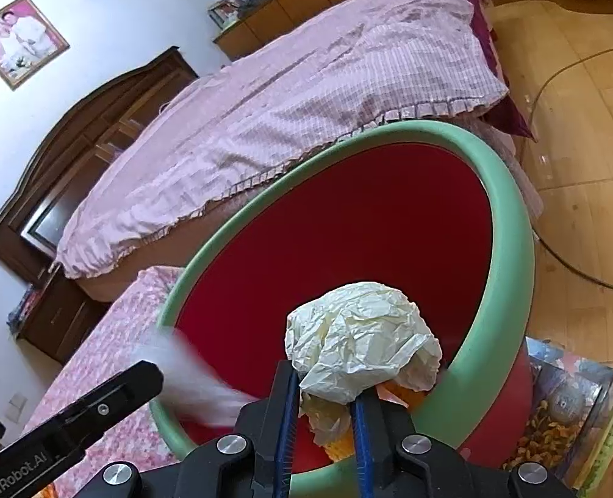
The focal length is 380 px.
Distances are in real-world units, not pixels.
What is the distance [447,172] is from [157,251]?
984mm

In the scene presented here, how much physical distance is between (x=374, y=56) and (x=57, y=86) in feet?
7.84

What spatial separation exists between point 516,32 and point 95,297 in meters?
2.55

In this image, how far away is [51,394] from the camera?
0.41 metres

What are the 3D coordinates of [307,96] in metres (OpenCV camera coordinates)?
(-0.001, -0.285, 0.666)

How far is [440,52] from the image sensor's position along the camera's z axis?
50.7 centimetres

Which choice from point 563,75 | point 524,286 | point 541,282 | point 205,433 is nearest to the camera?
point 524,286

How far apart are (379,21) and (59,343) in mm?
1893

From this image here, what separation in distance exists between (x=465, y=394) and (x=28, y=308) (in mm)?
2061

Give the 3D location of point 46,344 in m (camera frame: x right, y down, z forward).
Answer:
(-1.292, 0.440, 1.498)

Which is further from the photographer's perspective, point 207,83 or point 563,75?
point 207,83

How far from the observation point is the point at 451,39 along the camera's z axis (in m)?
0.51

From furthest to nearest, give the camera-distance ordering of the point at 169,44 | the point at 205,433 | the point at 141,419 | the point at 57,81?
the point at 169,44 → the point at 57,81 → the point at 141,419 → the point at 205,433

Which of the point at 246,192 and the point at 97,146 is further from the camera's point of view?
the point at 97,146

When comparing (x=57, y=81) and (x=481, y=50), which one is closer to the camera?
(x=481, y=50)

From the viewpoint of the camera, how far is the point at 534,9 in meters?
1.62

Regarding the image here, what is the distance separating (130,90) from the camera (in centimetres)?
235.0

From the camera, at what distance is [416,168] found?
0.778 feet

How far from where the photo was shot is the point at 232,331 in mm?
289

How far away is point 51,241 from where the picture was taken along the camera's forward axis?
1.76 meters

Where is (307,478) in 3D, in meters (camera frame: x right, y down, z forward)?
(-0.001, 0.086, 0.123)

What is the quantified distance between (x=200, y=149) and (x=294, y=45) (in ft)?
2.46

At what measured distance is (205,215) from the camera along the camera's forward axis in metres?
0.83
